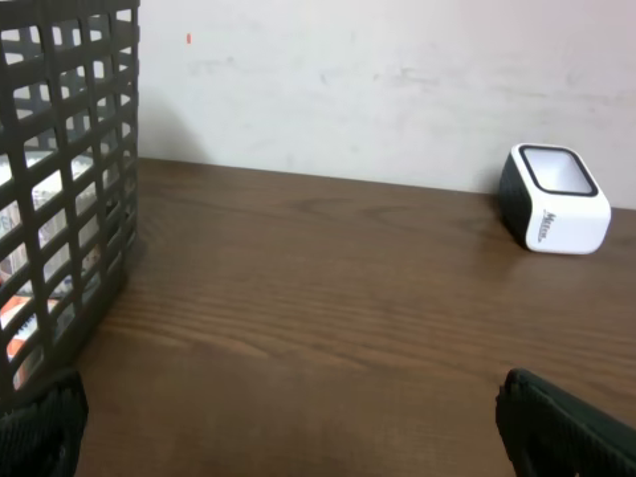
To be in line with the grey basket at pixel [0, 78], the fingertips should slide 116 millimetres left.
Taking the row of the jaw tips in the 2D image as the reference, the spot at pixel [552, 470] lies below it.
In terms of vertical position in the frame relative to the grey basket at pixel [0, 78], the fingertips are further down.
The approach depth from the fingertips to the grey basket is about 111 millimetres.
